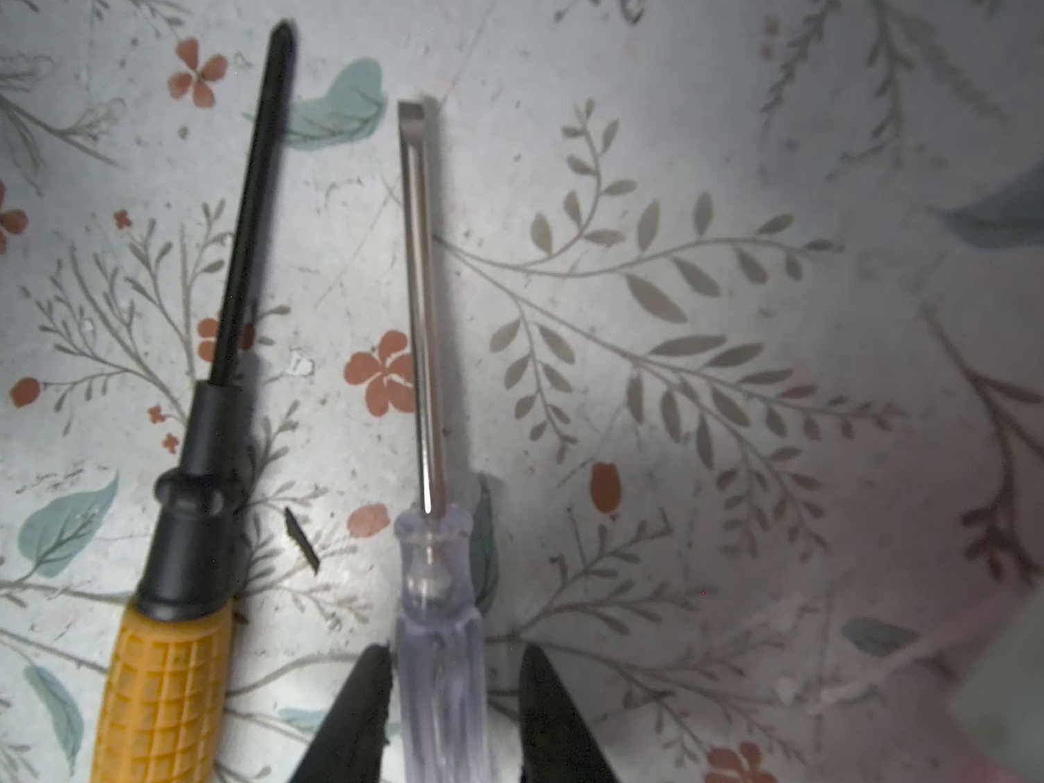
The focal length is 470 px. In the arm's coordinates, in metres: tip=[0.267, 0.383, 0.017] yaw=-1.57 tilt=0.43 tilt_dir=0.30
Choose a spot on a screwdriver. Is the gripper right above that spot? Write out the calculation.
Screwdriver: pixel (160, 722)
Going straight down, the gripper lands at: (448, 673)
Gap right in the picture ~ -0.054 m
Gap up in the picture ~ -0.005 m
Picture right, in the arm's axes = (cos(yaw), sin(yaw)) = (cos(-1.57), sin(-1.57)) = (0.001, -1.000)
Picture up, in the arm's axes = (-sin(yaw), cos(yaw)) = (1.000, 0.001)
Move = gap right * picture right + gap up * picture up = -0.054 * (0.001, -1.000) + (-0.005) * (1.000, 0.001) = (-0.005, 0.054) m
Goal = tip + move = (0.267, 0.383) + (-0.005, 0.054) = (0.262, 0.437) m
Distance to move = sqrt((-0.005)**2 + 0.054**2) = 0.054 m
Lined up (within 0.02 m)? 0.054 >= 0.02, so no
